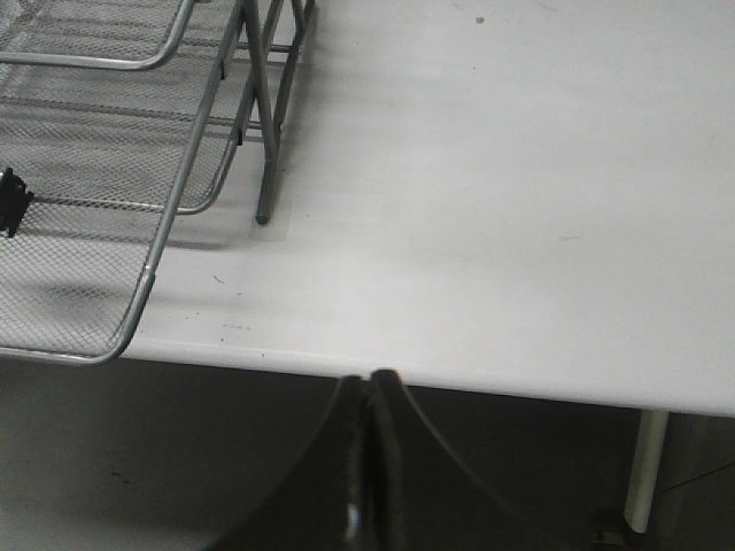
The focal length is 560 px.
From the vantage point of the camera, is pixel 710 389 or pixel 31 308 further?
pixel 31 308

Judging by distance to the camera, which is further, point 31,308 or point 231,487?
point 231,487

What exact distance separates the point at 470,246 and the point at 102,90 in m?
0.359

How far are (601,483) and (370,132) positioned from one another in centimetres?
69.5

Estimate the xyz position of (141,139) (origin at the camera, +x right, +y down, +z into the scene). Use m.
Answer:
(-0.190, -0.105, 0.488)

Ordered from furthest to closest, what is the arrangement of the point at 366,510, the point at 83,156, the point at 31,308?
the point at 83,156 > the point at 31,308 > the point at 366,510

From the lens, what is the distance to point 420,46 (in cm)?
56.3

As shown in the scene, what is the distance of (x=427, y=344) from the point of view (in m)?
0.401

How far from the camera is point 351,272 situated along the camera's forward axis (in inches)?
17.01

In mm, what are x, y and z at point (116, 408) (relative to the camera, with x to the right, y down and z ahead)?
(-414, 244, 954)

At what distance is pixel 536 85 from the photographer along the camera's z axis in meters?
0.534

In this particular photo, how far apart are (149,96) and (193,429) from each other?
23.80 inches

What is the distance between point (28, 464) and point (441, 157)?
90.6cm

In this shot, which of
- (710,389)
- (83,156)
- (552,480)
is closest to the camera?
(710,389)

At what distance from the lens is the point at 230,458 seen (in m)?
0.927

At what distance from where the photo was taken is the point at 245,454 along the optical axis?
923 millimetres

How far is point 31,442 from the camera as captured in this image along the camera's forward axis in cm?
96.8

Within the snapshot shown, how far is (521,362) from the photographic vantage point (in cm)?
39.4

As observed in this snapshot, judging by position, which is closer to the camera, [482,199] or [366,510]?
[366,510]

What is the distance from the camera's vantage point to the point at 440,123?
0.511m

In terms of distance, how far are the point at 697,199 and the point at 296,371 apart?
35.0 centimetres

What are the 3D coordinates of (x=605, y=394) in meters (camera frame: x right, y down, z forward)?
(0.162, 0.089, 0.382)

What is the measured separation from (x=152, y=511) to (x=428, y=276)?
0.762 meters
